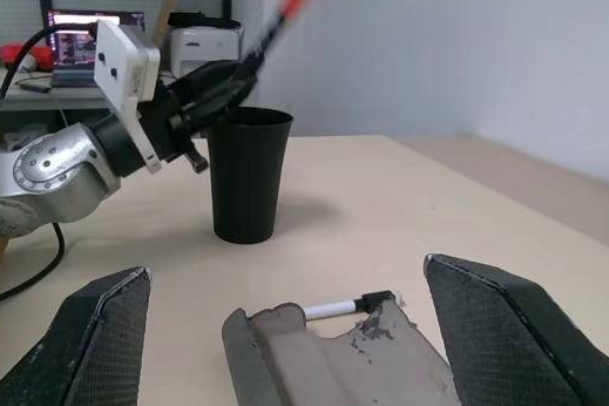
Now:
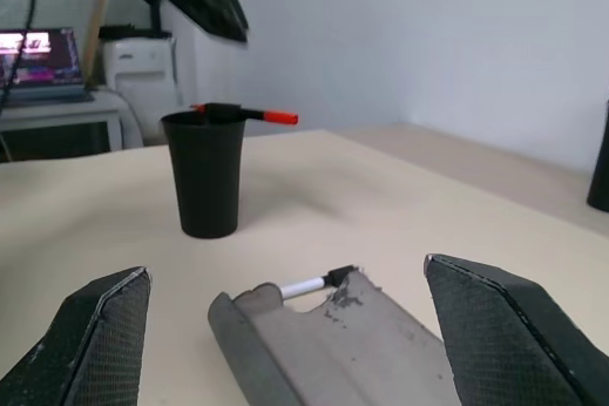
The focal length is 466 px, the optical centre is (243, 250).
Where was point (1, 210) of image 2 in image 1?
hidden
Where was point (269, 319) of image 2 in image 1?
[288, 342]
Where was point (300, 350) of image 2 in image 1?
[316, 383]
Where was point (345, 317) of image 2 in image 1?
[372, 350]
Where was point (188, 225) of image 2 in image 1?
[220, 228]
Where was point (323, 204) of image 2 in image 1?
[369, 218]
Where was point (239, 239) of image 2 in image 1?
[272, 248]
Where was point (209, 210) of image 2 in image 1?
[243, 214]
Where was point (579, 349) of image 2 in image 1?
on the gripper
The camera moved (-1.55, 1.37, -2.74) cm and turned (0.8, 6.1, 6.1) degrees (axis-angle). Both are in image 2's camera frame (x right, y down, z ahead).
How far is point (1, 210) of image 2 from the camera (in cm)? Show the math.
Same point in image 1: hidden, so can't triangulate
Depth by eye ≈ 55.1 cm
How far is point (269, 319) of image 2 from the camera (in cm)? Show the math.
Same point in image 1: (288, 342)
Lens distortion: small
Corrected for the turn = (288, 342) rotated by (-0.8, -6.1, -6.1) degrees = (248, 346)
Disparity in y = 346 - 319 = 27 px
Pixels from centre = 346 - 250 = 96 px
Depth = (focal length × move down - pixels from centre × move ahead) / disparity = (466 × 1.37 - 96 × (-2.74)) / 27 = (638.42 - (-263.04)) / 27 = 901.46 / 27 = 33.4 cm
